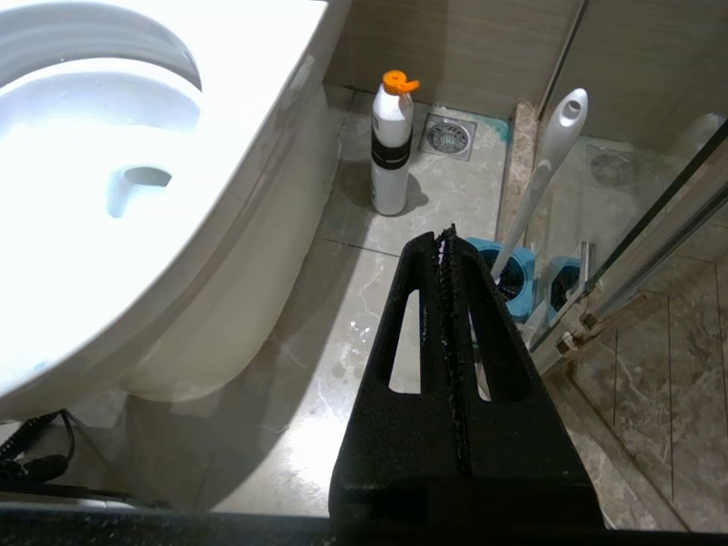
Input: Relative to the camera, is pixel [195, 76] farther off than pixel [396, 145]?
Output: No
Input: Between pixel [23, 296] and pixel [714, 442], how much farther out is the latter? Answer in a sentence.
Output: The offset in depth of pixel [714, 442] relative to pixel [23, 296] is 0.132 m.
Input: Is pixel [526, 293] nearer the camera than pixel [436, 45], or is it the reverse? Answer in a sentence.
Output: Of pixel [526, 293] and pixel [436, 45], the lower depth value goes to pixel [526, 293].
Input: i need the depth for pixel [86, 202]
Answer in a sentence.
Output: From the lens, pixel [86, 202] is about 0.568 m away.
